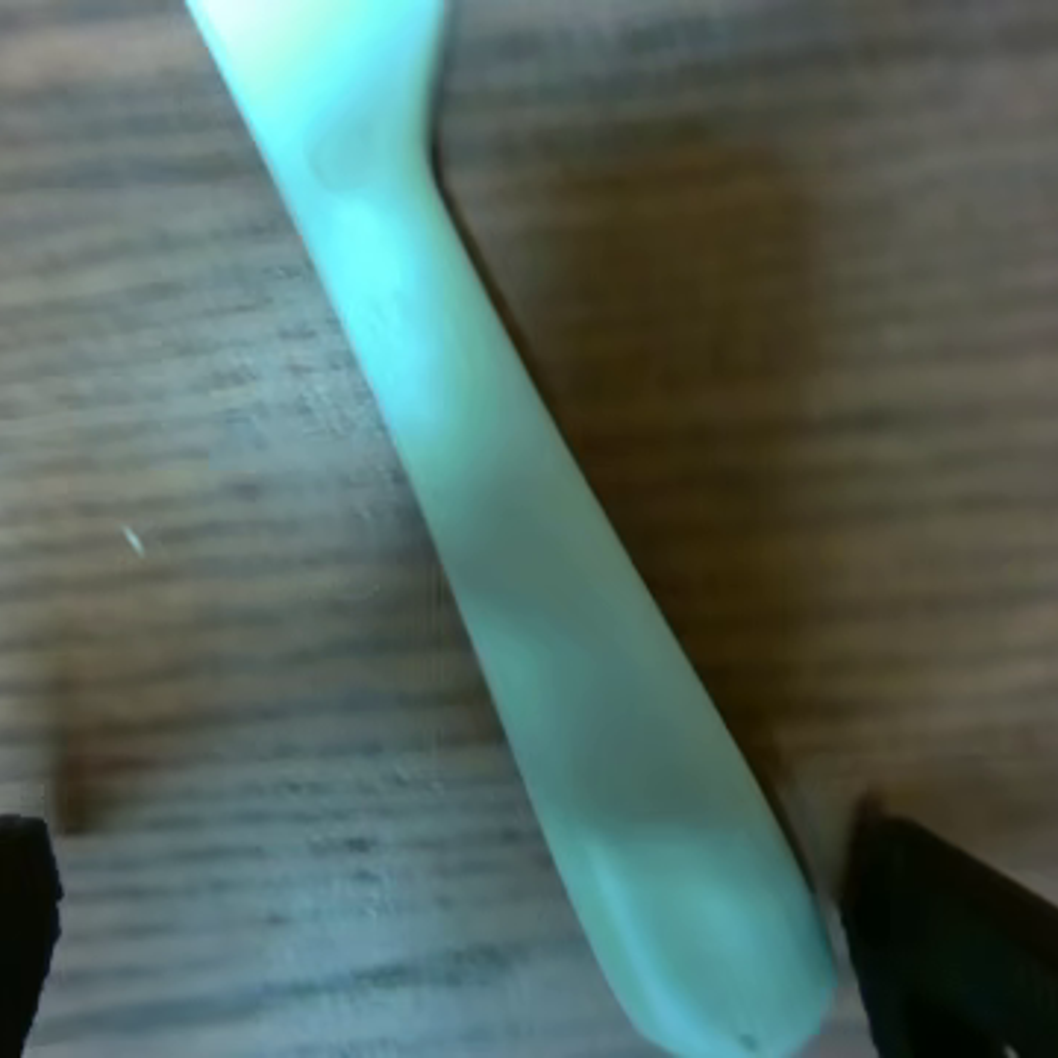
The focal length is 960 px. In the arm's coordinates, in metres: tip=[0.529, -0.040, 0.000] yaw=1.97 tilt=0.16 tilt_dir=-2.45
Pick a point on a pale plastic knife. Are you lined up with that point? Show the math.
Pale plastic knife: pixel (695, 906)
Where the gripper would land: (436, 842)
Gap right in the image ~ 0.027 m
Gap up in the image ~ -0.003 m
Image right, in the arm's axes = (cos(yaw), sin(yaw)) = (cos(1.97), sin(1.97)) = (-0.389, 0.921)
Image up, in the arm's axes = (-sin(yaw), cos(yaw)) = (-0.921, -0.389)
Move = gap right * image right + gap up * image up = 0.027 * (-0.389, 0.921) + (-0.003) * (-0.921, -0.389) = (-0.008, 0.026) m
Goal = tip + move = (0.529, -0.040) + (-0.008, 0.026) = (0.521, -0.014) m
Length of the move = sqrt((-0.008)**2 + 0.026**2) = 0.027 m
Lined up (within 0.02 m)? 0.027 >= 0.02, so no
